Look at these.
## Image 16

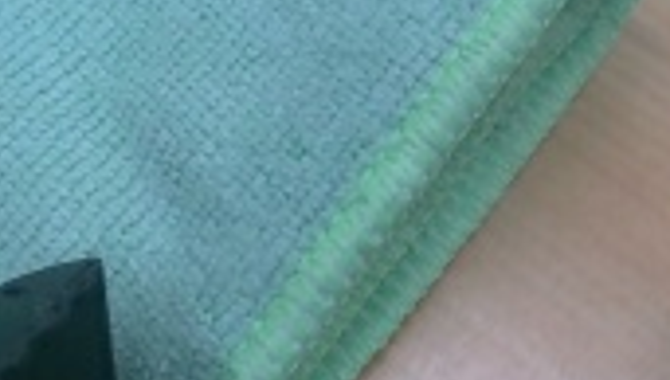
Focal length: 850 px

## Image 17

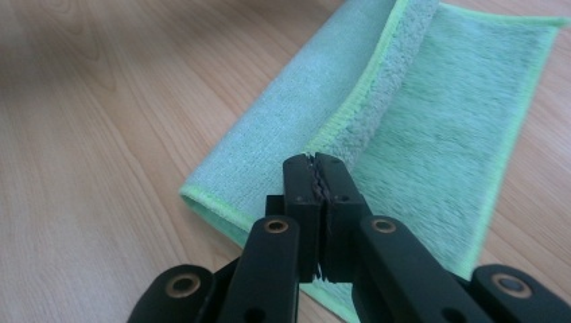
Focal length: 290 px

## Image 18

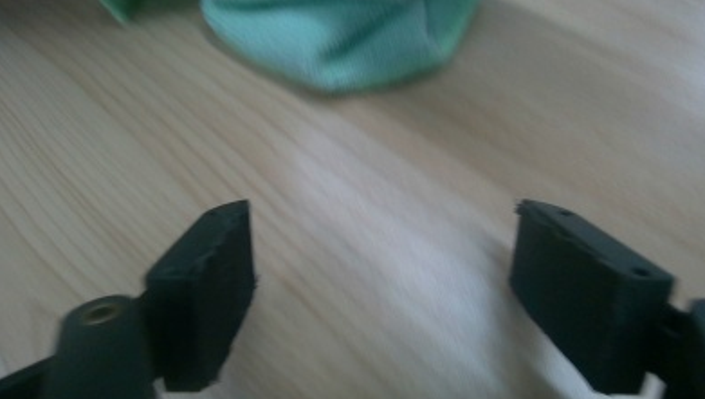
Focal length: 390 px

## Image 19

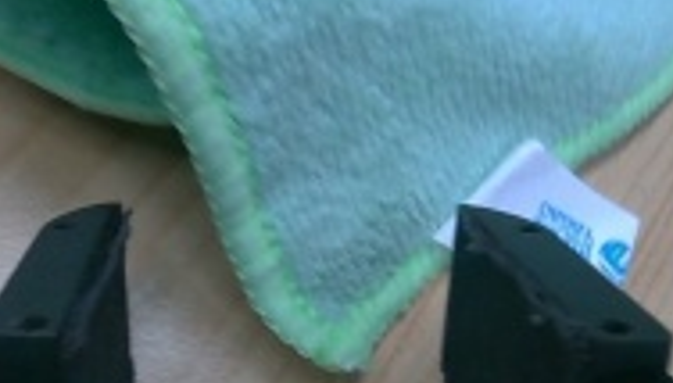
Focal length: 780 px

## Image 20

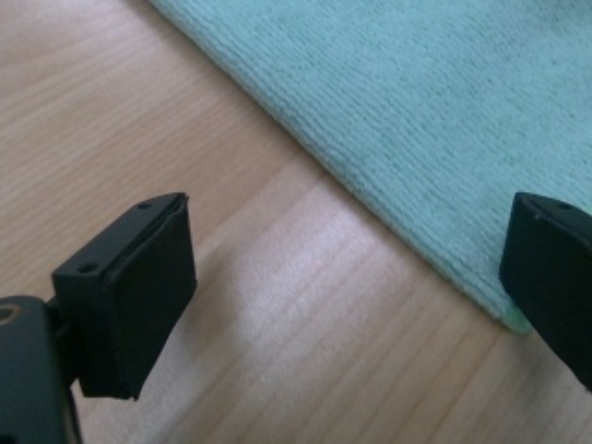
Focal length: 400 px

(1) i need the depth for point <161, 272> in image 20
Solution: 3.2 inches
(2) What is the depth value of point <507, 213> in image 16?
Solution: 4.5 inches
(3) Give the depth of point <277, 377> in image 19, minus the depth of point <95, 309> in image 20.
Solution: 1.8 inches
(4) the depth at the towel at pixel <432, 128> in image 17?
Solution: 7.2 inches
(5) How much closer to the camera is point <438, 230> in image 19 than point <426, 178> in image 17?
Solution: 1.5 inches
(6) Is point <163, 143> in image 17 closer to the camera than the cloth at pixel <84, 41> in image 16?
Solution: no
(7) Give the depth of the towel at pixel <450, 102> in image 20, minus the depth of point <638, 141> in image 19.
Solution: -1.4 inches
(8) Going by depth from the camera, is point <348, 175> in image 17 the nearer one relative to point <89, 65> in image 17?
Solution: yes
